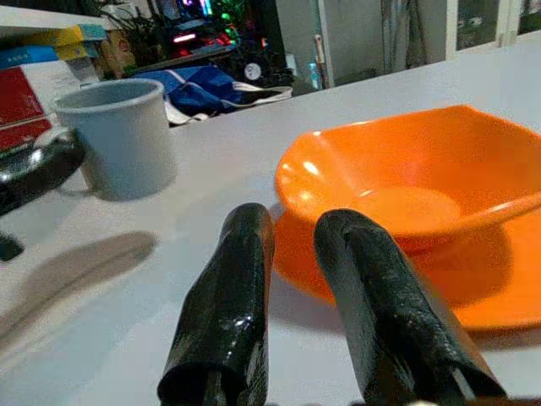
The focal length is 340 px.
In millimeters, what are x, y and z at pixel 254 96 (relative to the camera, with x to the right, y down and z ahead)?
(-44, -258, 865)

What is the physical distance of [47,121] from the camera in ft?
2.513

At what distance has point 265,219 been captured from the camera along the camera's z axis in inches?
3.53

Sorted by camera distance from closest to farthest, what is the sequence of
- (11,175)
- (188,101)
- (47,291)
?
(11,175) → (47,291) → (188,101)

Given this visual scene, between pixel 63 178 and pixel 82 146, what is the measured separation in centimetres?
2.6

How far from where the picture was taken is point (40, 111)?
29.69 inches

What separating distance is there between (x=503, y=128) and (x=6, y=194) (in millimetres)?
323

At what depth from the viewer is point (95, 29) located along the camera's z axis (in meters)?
0.926

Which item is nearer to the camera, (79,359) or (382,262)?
(382,262)

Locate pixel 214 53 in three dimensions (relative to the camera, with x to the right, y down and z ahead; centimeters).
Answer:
(-16.0, -40.8, 95.8)

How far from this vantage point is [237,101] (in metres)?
0.863

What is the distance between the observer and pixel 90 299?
0.256 meters

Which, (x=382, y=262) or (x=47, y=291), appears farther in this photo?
(x=47, y=291)

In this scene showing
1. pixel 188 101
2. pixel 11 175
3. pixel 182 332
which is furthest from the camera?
pixel 188 101

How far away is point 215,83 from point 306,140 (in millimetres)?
649

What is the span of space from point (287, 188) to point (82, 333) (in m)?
0.170

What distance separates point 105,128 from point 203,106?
2.116ft

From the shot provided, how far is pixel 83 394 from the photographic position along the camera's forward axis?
0.182 meters

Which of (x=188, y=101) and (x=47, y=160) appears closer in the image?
(x=47, y=160)

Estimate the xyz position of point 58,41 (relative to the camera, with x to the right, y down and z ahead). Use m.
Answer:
(-0.536, -0.396, 0.858)

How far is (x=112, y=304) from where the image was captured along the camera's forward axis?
245 millimetres

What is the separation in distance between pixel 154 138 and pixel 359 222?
0.212 m

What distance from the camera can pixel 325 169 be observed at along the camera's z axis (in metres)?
0.293
